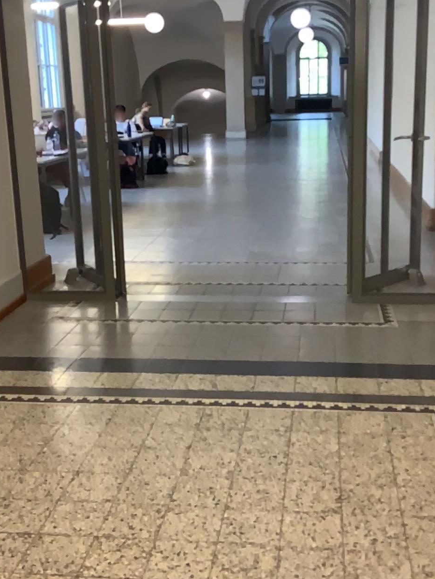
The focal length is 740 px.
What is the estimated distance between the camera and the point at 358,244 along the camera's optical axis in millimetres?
4912

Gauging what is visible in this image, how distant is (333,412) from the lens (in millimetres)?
3333

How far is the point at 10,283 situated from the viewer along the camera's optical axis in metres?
5.00

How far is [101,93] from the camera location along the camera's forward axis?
491 centimetres

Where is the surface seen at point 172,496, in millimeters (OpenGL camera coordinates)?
(-162, -743, -2711)

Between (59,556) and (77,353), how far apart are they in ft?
6.06

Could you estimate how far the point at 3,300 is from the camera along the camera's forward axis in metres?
4.93

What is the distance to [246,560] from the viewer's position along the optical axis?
234cm

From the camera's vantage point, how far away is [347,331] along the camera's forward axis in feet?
14.3

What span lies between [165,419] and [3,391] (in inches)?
35.0

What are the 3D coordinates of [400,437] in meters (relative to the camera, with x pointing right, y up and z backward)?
(0.76, -0.61, -3.08)

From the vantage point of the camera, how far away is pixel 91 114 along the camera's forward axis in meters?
4.96

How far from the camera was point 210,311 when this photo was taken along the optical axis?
4761 millimetres

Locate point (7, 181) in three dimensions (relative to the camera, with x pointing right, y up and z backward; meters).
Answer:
(-1.40, 0.72, -4.93)
